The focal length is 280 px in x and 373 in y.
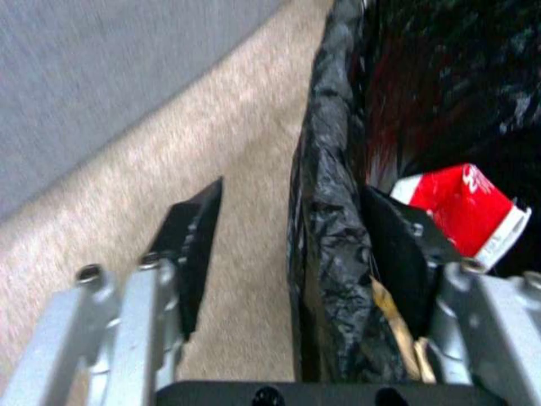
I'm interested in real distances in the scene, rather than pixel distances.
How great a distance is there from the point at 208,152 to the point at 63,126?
0.172m

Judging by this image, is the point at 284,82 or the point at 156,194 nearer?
the point at 156,194

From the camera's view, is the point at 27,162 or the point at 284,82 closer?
the point at 27,162

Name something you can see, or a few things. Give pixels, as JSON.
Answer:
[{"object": "crinkly black bag", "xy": [324, 225]}, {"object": "red snack packet", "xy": [468, 209]}]

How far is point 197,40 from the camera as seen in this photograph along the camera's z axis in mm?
390

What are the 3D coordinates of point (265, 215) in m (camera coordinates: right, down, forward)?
(-0.009, 0.013, 0.377)

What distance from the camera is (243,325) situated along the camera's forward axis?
32.7cm

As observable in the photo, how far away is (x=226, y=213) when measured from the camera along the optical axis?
372 mm

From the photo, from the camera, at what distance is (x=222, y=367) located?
1.014 feet

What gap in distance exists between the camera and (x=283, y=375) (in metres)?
0.315

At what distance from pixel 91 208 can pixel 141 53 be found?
0.526 ft

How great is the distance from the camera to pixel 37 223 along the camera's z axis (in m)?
0.330

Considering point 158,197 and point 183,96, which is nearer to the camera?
point 158,197

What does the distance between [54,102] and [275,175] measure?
267mm

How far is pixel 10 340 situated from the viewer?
0.290 metres

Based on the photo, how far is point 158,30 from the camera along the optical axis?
1.098ft

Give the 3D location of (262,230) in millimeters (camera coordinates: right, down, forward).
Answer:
(-13, 28, 369)

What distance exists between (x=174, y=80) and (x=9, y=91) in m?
0.184
